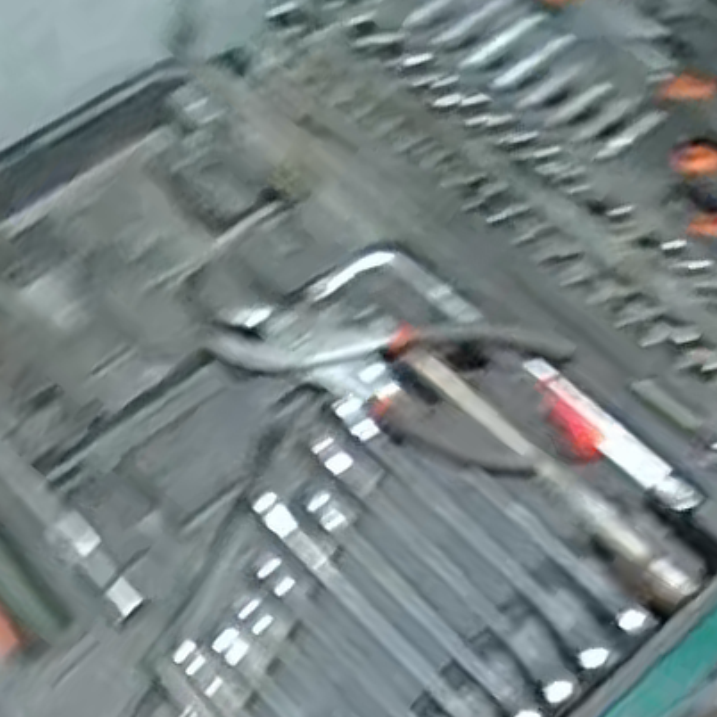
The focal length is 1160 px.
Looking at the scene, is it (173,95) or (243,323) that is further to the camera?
(173,95)

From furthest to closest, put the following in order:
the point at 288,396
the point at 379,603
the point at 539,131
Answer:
the point at 539,131, the point at 288,396, the point at 379,603

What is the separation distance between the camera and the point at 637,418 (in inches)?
24.55

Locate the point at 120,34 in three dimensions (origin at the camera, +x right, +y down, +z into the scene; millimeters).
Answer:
(-164, -222, 827)

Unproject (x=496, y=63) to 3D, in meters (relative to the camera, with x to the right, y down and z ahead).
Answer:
(0.092, -0.195, 0.787)

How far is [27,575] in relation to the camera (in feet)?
1.913

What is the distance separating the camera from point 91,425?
650 millimetres

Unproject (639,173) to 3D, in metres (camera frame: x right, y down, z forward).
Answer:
(0.173, -0.113, 0.720)

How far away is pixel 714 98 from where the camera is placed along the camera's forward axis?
2.470 ft

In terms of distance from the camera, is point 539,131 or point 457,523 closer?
point 457,523

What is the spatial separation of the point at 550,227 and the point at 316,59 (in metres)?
0.212

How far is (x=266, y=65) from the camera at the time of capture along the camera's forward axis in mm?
805

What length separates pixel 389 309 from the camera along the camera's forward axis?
2.239ft

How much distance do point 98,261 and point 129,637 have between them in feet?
0.839

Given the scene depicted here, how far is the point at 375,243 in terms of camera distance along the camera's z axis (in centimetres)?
72.0

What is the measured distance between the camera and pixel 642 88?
2.515 ft

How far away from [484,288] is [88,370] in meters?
0.232

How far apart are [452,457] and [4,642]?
0.245 m

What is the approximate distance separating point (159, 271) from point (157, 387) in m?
0.092

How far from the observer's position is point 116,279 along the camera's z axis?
2.338ft

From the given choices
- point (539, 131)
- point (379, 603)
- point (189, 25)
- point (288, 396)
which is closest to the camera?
point (379, 603)

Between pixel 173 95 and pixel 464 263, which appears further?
pixel 173 95

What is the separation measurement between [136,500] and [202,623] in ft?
0.258
